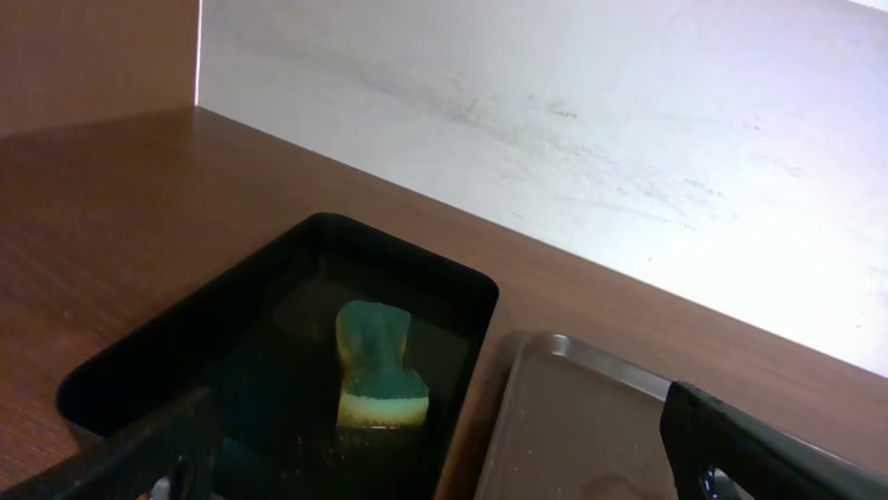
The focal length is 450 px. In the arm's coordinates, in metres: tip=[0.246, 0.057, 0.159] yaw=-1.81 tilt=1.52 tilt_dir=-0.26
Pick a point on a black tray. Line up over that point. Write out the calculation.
Black tray: at (242, 342)
Spot straight below the gripper: below the picture
Offset right in the picture ≈ -0.097 m
Offset up in the picture ≈ 0.177 m
Picture right, in the arm's axes = (cos(yaw), sin(yaw)) = (cos(-1.81), sin(-1.81)) = (-0.237, -0.972)
Picture up, in the arm's axes = (-sin(yaw), cos(yaw)) = (0.972, -0.237)
Move = offset right × picture right + offset up × picture up = -0.097 × (-0.237, -0.972) + 0.177 × (0.972, -0.237) = (0.195, 0.052) m
New position = tip + move = (0.246, 0.057) + (0.195, 0.052) = (0.441, 0.109) m
Length of the move = √(0.195² + 0.052²) = 0.202 m
Already lined up (within 0.02 m)? 0.202 ≥ 0.02, so no
